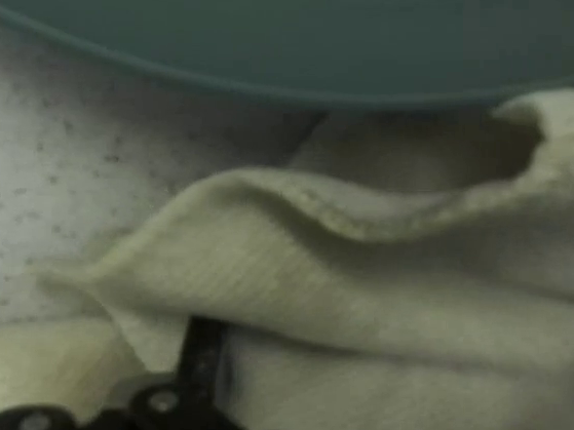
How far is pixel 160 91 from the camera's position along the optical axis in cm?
14.6

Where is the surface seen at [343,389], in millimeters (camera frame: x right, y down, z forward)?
(11, 35, 150)

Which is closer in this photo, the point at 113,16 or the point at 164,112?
the point at 113,16

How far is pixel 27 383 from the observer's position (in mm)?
161

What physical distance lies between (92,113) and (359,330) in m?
0.07

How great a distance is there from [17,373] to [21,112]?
2.24 inches

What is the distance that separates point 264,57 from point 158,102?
4.2 cm

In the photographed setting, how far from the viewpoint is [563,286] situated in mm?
140

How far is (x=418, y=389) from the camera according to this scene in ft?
0.49

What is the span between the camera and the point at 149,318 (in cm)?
14.8

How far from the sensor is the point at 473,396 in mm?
149

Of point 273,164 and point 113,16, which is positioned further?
point 273,164

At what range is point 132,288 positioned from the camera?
140 mm

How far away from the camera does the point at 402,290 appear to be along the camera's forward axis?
140mm

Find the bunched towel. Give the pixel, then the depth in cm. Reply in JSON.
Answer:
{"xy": [327, 272], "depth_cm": 13.6}

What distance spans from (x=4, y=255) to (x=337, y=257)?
74 mm

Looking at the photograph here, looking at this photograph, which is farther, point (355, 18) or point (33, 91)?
point (33, 91)

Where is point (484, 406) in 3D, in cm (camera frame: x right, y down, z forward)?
(3.9, 3.8, 15.0)
